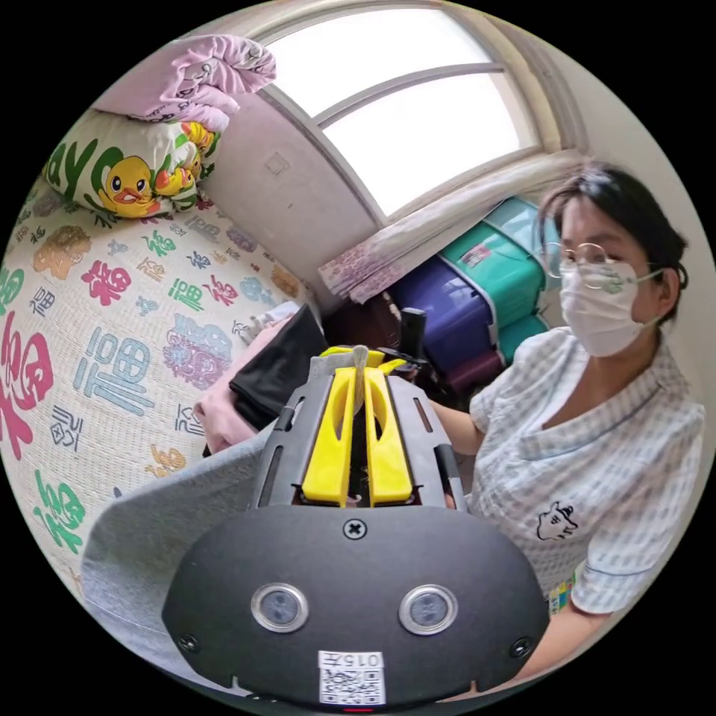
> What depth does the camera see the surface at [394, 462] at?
Approximately 7.1 cm.
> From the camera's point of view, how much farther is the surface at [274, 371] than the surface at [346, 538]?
The surface at [274, 371] sits 27.4 cm further back.
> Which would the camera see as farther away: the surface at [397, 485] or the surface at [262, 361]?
the surface at [262, 361]
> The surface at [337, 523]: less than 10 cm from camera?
Yep.
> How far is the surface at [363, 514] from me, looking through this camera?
Approximately 5.0 cm.
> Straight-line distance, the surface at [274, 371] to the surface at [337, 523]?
Somewhere around 30.2 cm.
